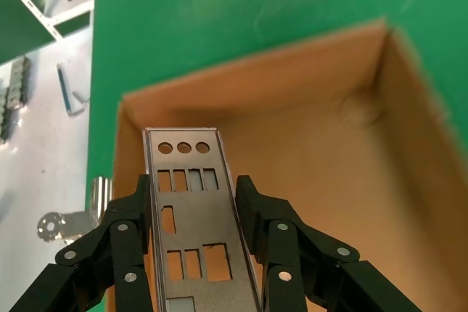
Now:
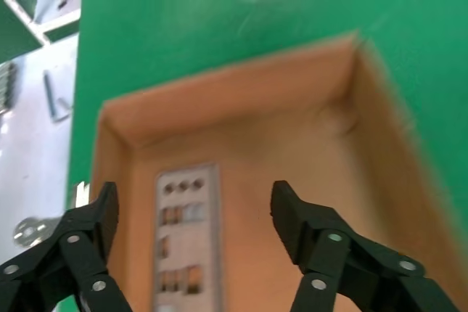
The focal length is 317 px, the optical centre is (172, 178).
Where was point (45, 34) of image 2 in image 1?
[55, 27]
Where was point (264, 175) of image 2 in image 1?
[282, 168]
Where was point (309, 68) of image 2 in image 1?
[332, 57]
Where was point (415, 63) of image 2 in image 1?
[445, 48]
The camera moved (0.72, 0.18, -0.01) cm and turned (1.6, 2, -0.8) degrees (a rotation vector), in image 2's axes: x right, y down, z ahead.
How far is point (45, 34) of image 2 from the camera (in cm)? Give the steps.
Match in image 1: (55, 27)
Lens distortion: small
Corrected for the turn = (55, 27) rotated by (-1.6, -2, 0.8) degrees = (46, 34)
Shift in x = 46 - 45 = 1 px, too small to triangulate
Depth by eye ≈ 129.4 cm
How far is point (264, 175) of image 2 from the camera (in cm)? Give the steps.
Match in image 1: (282, 168)
Lens distortion: small
Corrected for the turn = (282, 168) rotated by (-1.6, -2, 0.8) degrees = (270, 178)
Shift in x = 270 - 264 = 6 px, too small to triangulate
Depth by eye ≈ 23.8 cm
